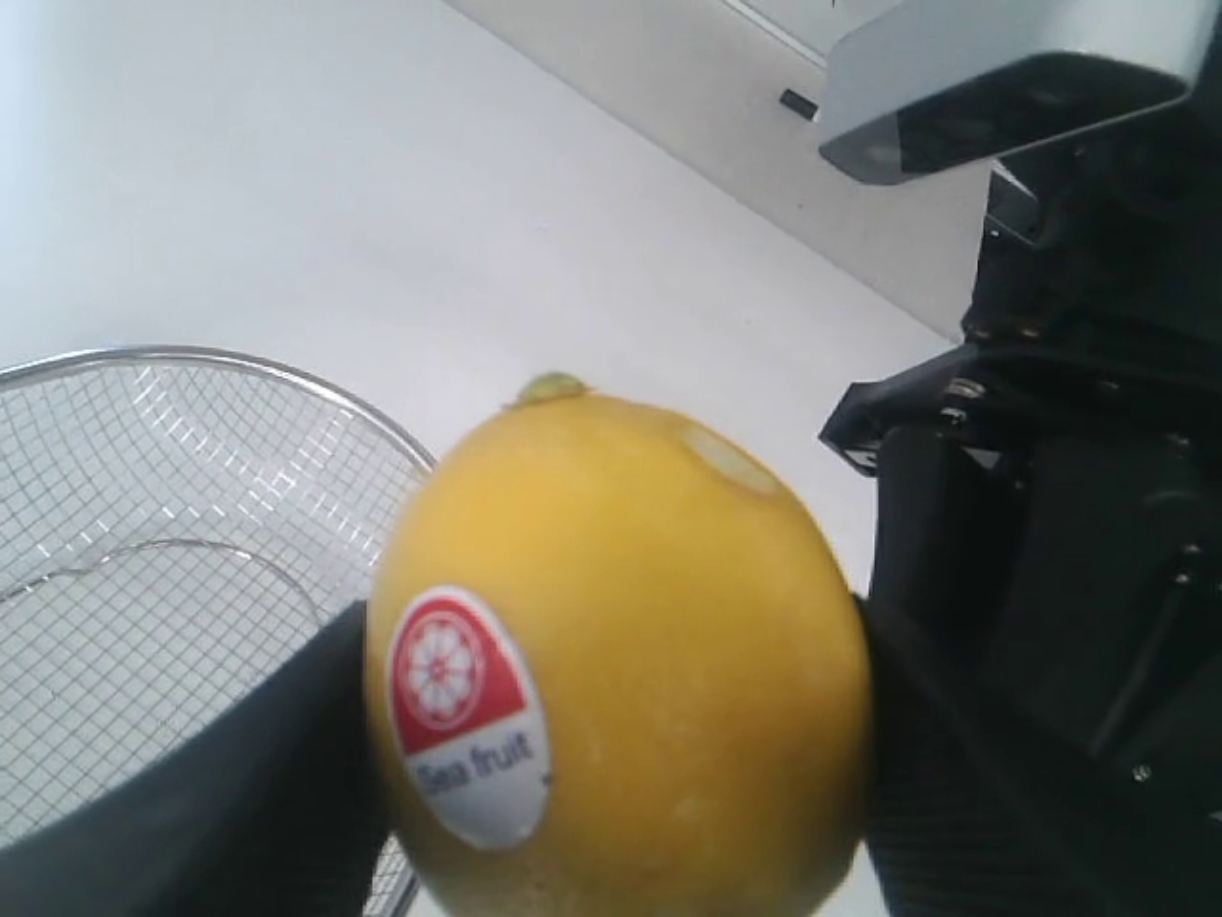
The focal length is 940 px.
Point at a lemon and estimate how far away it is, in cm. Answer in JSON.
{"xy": [617, 663], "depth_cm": 8.1}
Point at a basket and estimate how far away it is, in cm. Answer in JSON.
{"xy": [201, 497], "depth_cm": 35.7}
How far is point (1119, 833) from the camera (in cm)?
6.9
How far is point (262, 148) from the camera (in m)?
0.514
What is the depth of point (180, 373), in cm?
34.4
